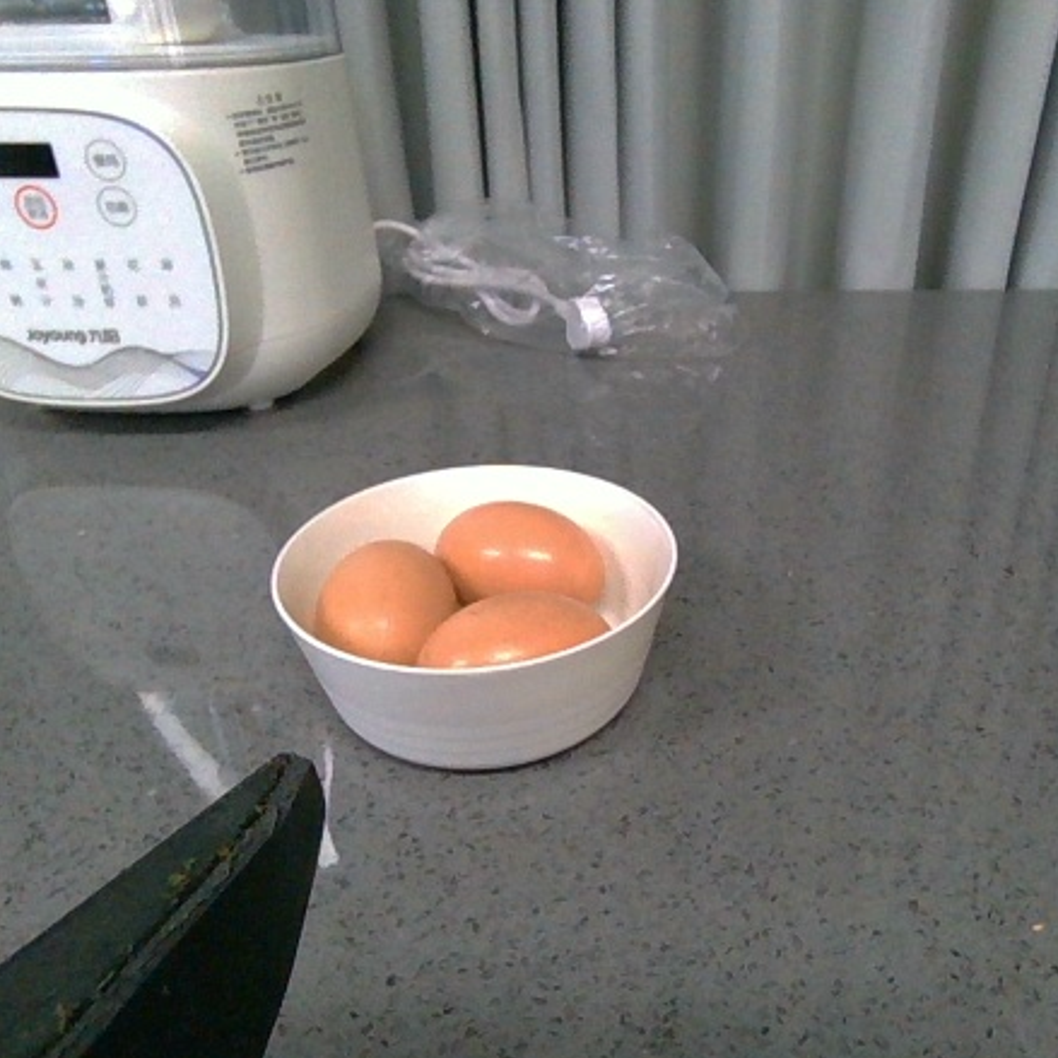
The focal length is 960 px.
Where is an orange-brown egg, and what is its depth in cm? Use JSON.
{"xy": [500, 548], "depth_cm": 30.2}
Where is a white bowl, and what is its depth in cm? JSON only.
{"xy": [483, 716], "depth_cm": 24.6}
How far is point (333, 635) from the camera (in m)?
0.27
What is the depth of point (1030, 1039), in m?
0.20
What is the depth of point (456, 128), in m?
0.66
